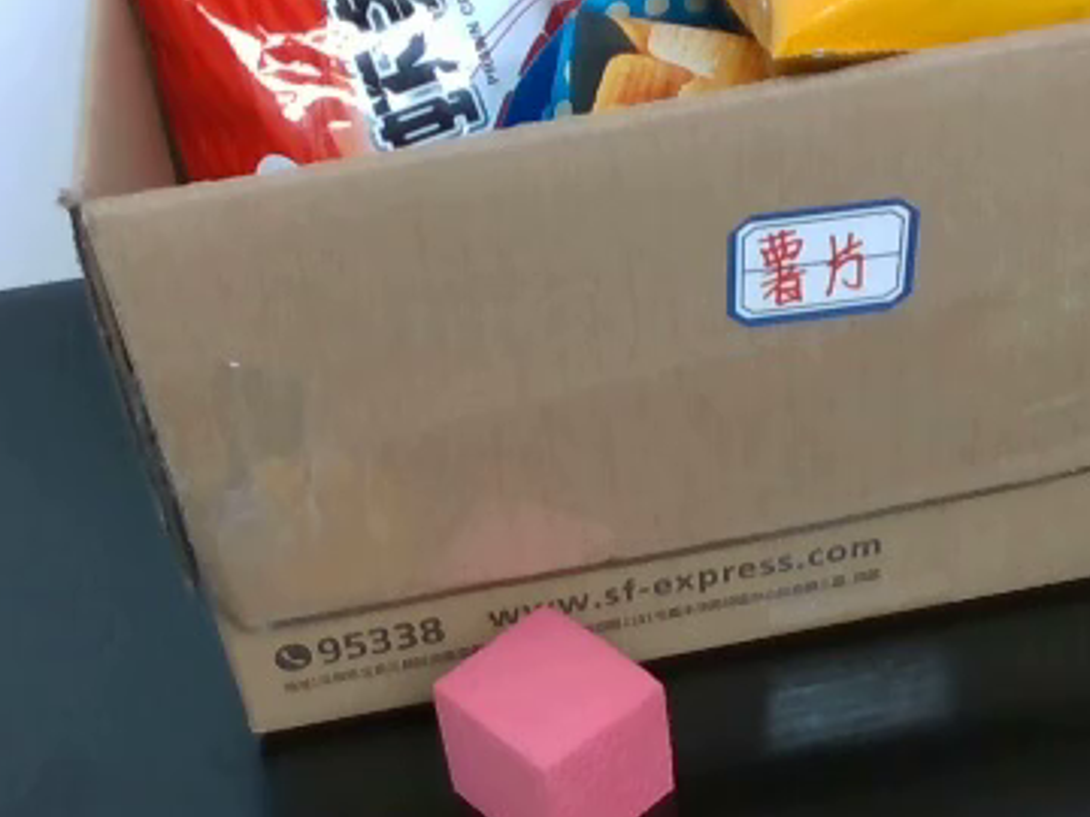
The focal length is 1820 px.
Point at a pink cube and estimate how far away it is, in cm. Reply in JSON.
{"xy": [549, 718], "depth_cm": 37.8}
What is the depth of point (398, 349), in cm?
35.9
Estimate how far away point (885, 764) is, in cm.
40.3
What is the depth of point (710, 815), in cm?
39.8
